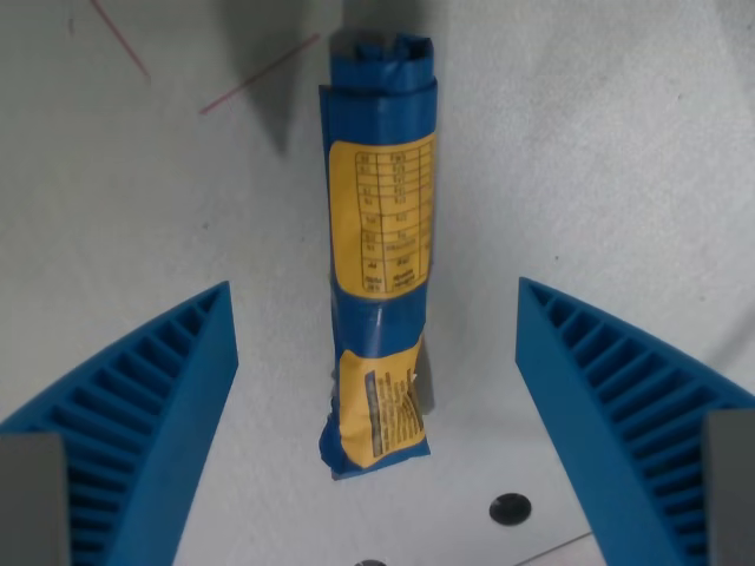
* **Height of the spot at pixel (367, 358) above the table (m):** 0.03
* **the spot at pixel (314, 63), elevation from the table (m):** 0.00
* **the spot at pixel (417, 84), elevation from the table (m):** 0.03
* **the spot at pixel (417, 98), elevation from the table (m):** 0.03
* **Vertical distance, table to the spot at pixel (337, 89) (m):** 0.02
